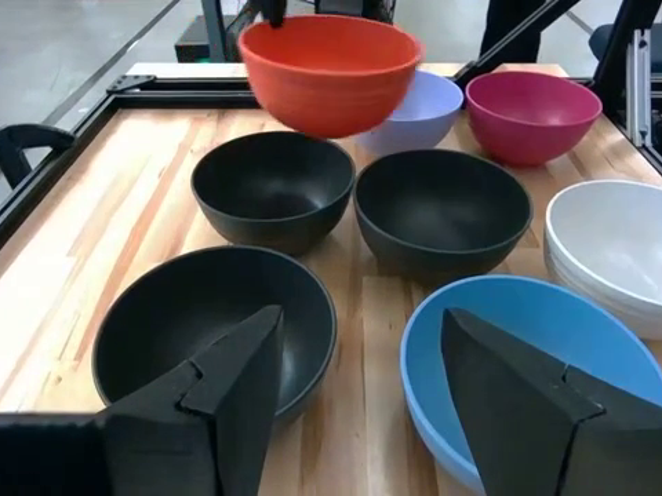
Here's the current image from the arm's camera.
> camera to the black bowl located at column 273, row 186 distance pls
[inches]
18.9 inches
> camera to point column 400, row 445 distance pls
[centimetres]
29.7 centimetres
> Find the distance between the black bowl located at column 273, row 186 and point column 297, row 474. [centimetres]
29.0 centimetres
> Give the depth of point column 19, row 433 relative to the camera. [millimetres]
35 millimetres
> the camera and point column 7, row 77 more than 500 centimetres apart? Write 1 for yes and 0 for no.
0
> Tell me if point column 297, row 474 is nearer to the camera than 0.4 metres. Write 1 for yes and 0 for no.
1
